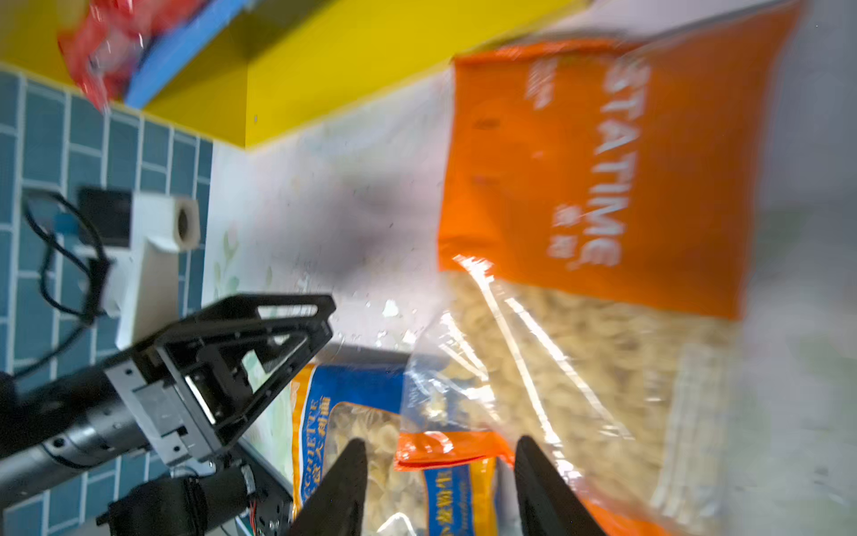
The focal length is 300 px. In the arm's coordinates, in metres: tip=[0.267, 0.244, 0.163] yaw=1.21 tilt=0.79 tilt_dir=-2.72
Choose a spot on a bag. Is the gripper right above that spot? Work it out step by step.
Bag: pixel (578, 349)
Spot straight below the gripper: (432, 453)
Offset right in the image ≈ 0.022 m
Offset up in the image ≈ 0.017 m
Image right, in the arm's axes = (cos(yaw), sin(yaw)) = (cos(1.21), sin(1.21)) = (0.353, 0.936)
Image up, in the arm's axes = (-sin(yaw), cos(yaw)) = (-0.936, 0.353)
Move = offset right * image right + offset up * image up = 0.022 * (0.353, 0.936) + 0.017 * (-0.936, 0.353) = (-0.008, 0.027) m
Target = tip + move = (0.267, 0.244) + (-0.008, 0.027) = (0.259, 0.271) m
Distance to move = sqrt((-0.008)^2 + 0.027^2) = 0.028 m
Lined up (within 0.02 m)? 0.028 >= 0.02, so no
